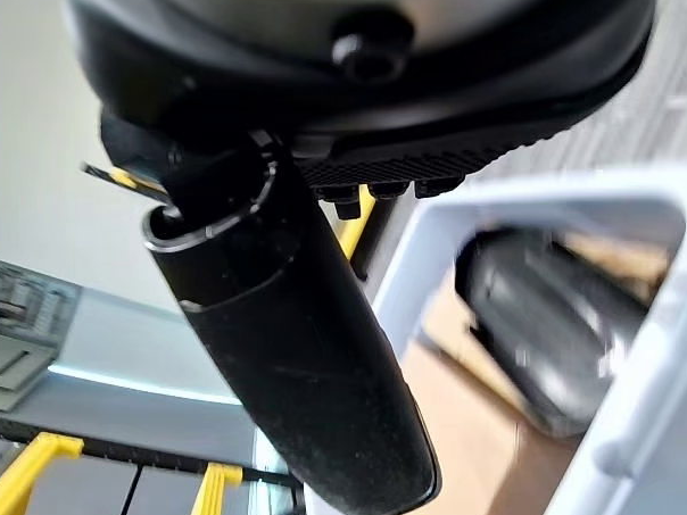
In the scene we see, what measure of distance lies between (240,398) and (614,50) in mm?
85

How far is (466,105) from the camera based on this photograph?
2.14 inches

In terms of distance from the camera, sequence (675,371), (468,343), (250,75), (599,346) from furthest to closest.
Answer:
(468,343)
(599,346)
(675,371)
(250,75)

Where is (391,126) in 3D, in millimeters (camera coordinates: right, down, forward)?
(8, -22, 58)

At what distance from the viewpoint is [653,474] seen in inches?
8.01

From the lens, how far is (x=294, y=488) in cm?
93.8

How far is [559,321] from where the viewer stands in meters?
0.336

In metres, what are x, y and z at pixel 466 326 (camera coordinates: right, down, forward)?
(0.166, 0.093, 0.459)

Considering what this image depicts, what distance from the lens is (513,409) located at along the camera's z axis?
35.4cm

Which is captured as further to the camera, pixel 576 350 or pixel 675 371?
pixel 576 350

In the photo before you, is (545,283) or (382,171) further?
(545,283)

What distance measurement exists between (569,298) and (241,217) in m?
0.372

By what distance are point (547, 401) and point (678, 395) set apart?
152 mm

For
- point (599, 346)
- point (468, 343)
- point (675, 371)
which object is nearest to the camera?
point (675, 371)

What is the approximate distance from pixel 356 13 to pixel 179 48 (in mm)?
23

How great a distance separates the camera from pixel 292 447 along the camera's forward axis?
0.242 feet

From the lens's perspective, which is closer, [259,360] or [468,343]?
[259,360]

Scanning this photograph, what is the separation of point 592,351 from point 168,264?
1.178 ft

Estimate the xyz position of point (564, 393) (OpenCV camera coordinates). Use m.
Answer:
(0.204, 0.126, 0.312)

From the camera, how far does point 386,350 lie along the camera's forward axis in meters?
0.074

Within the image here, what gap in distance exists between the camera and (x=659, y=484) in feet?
0.696

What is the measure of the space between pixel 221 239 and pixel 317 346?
0.083 feet

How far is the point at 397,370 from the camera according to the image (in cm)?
7.7
